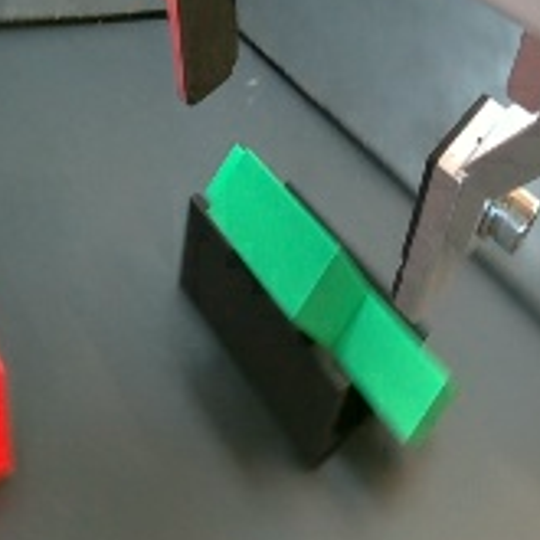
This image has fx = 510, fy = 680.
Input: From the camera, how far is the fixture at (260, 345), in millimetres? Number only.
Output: 268
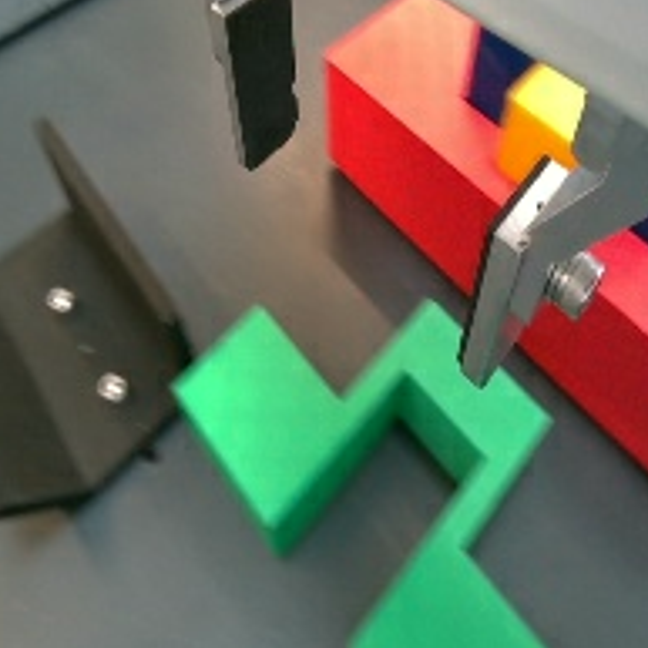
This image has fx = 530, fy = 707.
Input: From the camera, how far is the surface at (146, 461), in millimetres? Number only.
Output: 230
